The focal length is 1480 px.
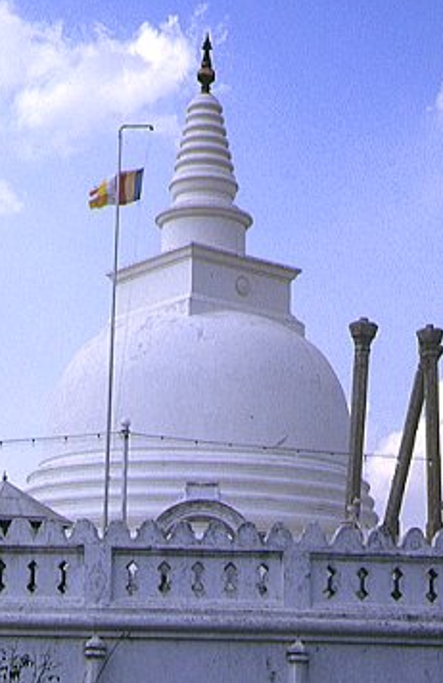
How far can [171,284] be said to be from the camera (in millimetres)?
41961

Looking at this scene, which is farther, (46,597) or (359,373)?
(359,373)

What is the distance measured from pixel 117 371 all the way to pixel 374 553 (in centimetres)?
2364

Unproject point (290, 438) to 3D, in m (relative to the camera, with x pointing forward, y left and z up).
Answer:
(38.74, -1.81, -2.54)

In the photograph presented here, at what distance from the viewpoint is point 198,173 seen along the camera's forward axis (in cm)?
4441

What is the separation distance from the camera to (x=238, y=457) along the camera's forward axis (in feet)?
124

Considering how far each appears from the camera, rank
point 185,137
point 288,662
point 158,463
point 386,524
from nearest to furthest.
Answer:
point 288,662, point 386,524, point 158,463, point 185,137

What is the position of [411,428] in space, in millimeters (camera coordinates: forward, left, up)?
(30831, -3956, -1819)

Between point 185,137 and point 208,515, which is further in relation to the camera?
point 185,137

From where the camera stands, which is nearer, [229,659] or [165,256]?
[229,659]

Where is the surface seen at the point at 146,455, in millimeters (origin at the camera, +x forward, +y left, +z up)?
(37546, 1901, -2900)

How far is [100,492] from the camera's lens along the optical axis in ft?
124

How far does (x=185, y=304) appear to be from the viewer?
134 ft

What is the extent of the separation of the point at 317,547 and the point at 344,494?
22.5 m

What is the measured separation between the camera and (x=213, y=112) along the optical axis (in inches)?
1796

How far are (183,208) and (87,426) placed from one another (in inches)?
306

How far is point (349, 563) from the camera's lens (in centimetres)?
1631

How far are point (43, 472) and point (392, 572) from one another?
952 inches

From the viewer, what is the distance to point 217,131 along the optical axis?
45483mm

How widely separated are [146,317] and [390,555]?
25.5 meters

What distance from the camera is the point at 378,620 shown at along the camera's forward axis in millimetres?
15979

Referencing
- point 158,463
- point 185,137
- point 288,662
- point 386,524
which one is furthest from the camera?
point 185,137

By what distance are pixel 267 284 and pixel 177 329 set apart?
434 centimetres
